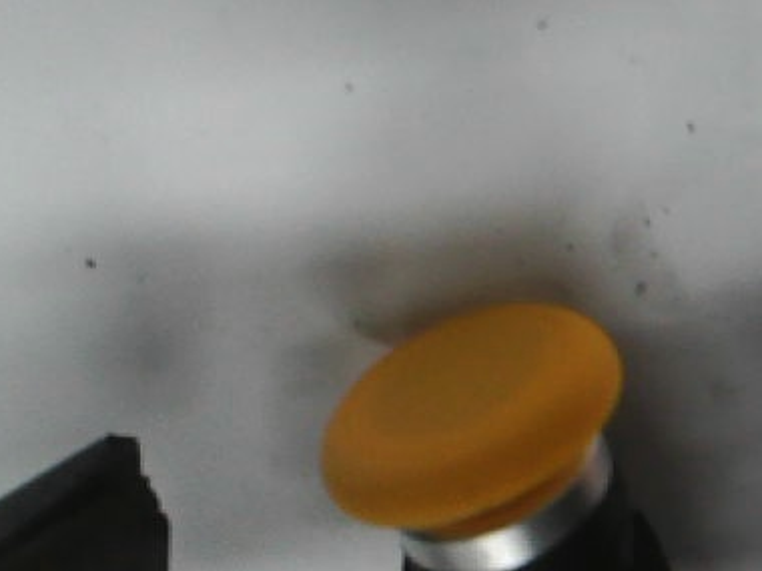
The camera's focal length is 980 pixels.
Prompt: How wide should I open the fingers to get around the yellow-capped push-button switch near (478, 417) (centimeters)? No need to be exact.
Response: Roughly 4 cm

